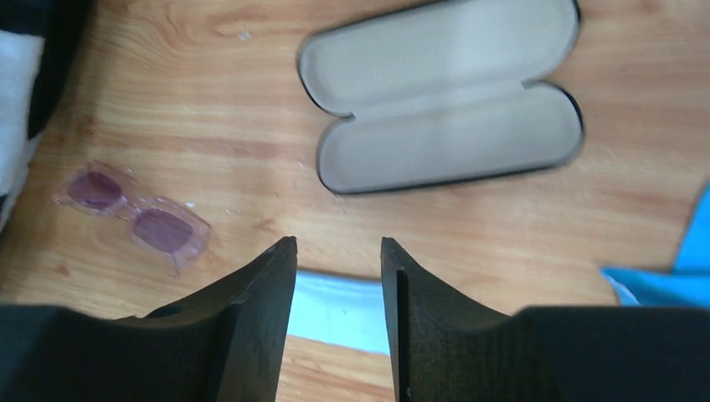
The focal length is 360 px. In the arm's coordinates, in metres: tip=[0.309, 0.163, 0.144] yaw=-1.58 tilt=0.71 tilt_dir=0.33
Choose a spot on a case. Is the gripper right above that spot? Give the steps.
Case: at (424, 73)
Going straight down, the gripper lands at: (391, 192)
Offset right in the picture ~ 0.022 m
Offset up in the picture ~ 0.083 m
Picture right, in the arm's axes = (cos(yaw), sin(yaw)) = (cos(-1.58), sin(-1.58)) = (-0.009, -1.000)
Picture up, in the arm's axes = (-sin(yaw), cos(yaw)) = (1.000, -0.009)
Move = offset right * picture right + offset up * picture up = 0.022 * (-0.009, -1.000) + 0.083 * (1.000, -0.009) = (0.083, -0.023) m
Goal = tip + move = (0.309, 0.163) + (0.083, -0.023) = (0.392, 0.140) m
Distance to move = sqrt(0.083**2 + (-0.023)**2) = 0.086 m
Lined up (within 0.02 m)? 0.086 >= 0.02, so no
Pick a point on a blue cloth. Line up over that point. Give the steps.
Blue cloth: at (679, 288)
Going straight down, the gripper lands at: (391, 192)
Offset right in the picture ~ 0.185 m
Offset up in the picture ~ -0.049 m
Picture right, in the arm's axes = (cos(yaw), sin(yaw)) = (cos(-1.58), sin(-1.58)) = (-0.009, -1.000)
Picture up, in the arm's axes = (-sin(yaw), cos(yaw)) = (1.000, -0.009)
Move = offset right * picture right + offset up * picture up = 0.185 * (-0.009, -1.000) + (-0.049) * (1.000, -0.009) = (-0.051, -0.185) m
Goal = tip + move = (0.309, 0.163) + (-0.051, -0.185) = (0.258, -0.022) m
Distance to move = sqrt((-0.051)**2 + (-0.185)**2) = 0.192 m
Lined up already (within 0.02 m)? 0.192 >= 0.02, so no
